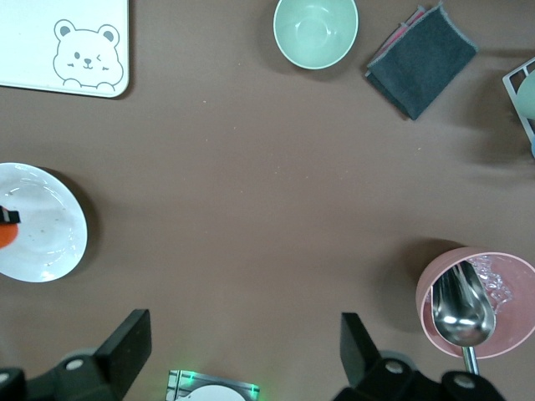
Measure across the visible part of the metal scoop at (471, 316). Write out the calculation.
Actual span ≈ 9.5 cm
Opposite edges: (440, 333), (490, 307)
Span in pixels = √((490 − 440)² + (333 − 307)²) = 56 px
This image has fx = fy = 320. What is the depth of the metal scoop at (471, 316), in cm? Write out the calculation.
Depth = focal length × actual span / span in pixels = 320 × 9.5 / 56 = 54.3 cm
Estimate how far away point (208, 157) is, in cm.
56.1
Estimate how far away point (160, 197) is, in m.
0.583
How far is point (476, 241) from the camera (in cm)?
58.6
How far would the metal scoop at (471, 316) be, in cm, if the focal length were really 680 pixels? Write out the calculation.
Depth = focal length × actual span / span in pixels = 680 × 9.5 / 56 = 115.4 cm
